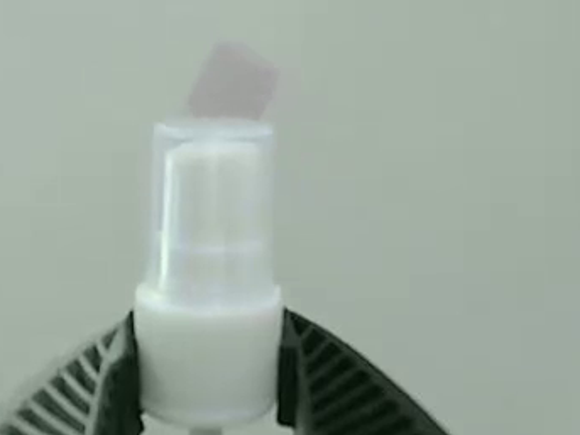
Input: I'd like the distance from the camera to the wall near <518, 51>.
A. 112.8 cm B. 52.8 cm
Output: B
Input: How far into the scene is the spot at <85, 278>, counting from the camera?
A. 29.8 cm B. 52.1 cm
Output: B
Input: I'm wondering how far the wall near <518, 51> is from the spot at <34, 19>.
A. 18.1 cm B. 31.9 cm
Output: B
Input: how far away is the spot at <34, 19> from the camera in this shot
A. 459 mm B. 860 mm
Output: A
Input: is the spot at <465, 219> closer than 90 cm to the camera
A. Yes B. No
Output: A
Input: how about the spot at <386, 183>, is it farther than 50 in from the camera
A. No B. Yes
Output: A
